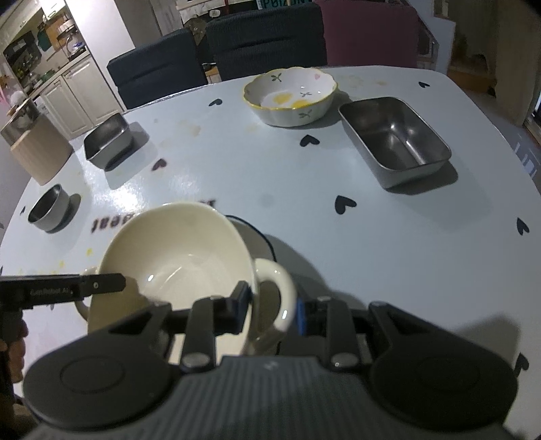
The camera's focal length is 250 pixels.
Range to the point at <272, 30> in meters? 0.632 m
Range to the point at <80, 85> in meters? 1.590 m
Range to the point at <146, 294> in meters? 0.196 m
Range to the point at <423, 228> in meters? 0.239 m
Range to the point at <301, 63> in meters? 0.738 m
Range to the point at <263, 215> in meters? 0.281 m
